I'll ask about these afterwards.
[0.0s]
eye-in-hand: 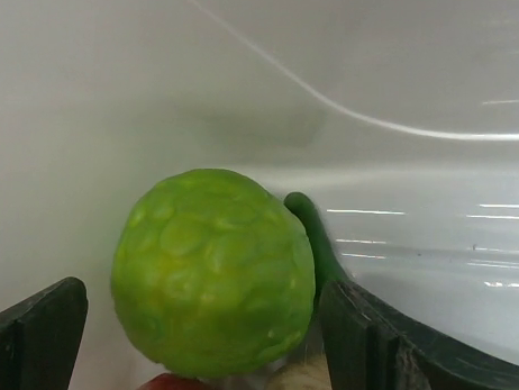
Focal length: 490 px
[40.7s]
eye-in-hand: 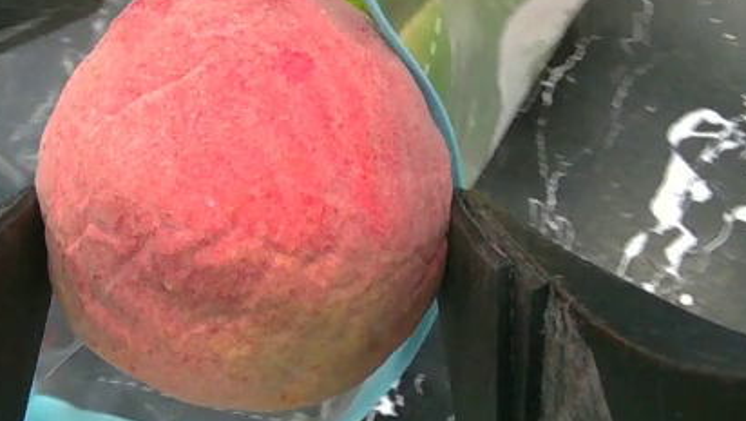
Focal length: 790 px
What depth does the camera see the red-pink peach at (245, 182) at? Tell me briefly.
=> Around 0.108 m.
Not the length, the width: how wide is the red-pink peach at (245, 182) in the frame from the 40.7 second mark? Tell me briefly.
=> Just about 0.064 m.
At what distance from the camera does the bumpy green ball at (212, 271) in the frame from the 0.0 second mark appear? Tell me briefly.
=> It's about 0.146 m away.
